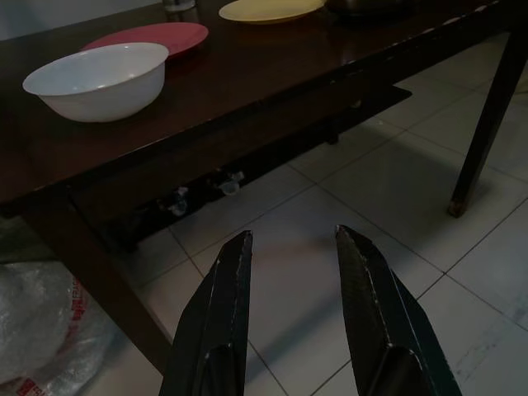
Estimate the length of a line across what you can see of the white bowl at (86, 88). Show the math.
Real span ≈ 12.0 cm
Edge pixels: (41, 99), (164, 70)
Span in the image = √((164 − 41)² + (99 − 70)²) = 126 px
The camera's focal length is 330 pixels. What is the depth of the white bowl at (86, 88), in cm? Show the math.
Distance = focal length × real span ÷ span in the image = 330 × 12.0 ÷ 126 = 31.4 cm
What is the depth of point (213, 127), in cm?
33.8
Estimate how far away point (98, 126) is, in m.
0.348
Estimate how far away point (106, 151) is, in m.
0.307
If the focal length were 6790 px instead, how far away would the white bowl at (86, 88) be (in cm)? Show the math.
Distance = focal length × real span ÷ span in the image = 6790 × 12.0 ÷ 126 = 646.7 cm
